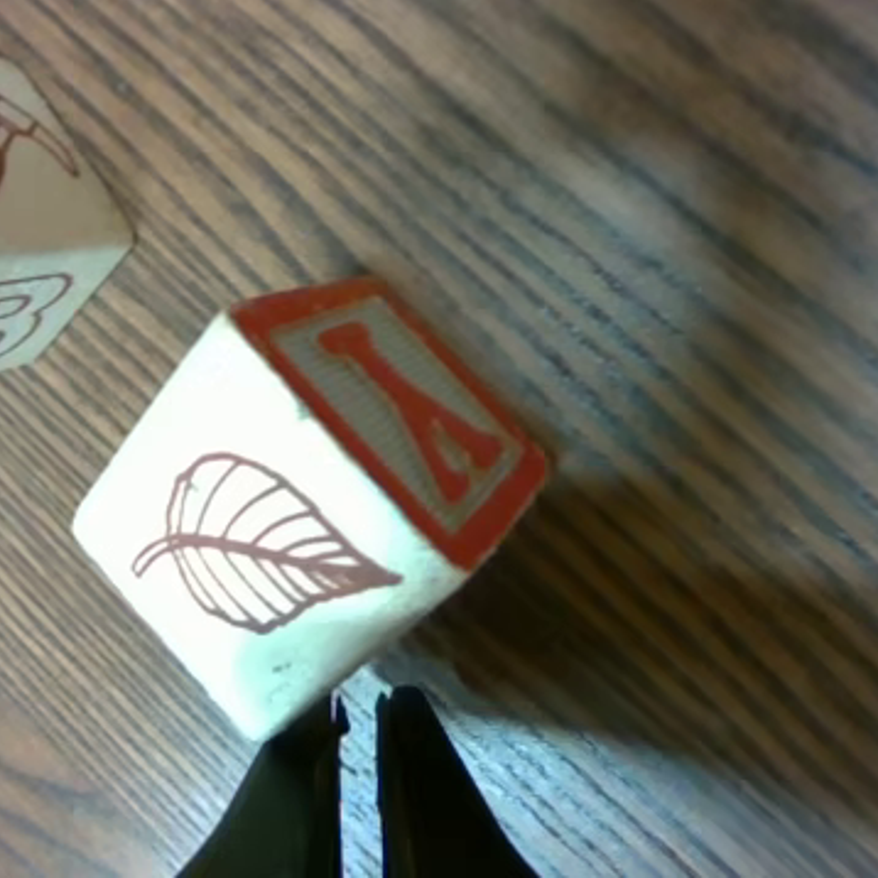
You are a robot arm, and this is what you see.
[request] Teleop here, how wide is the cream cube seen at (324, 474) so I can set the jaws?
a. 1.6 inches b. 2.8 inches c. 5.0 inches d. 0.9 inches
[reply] a
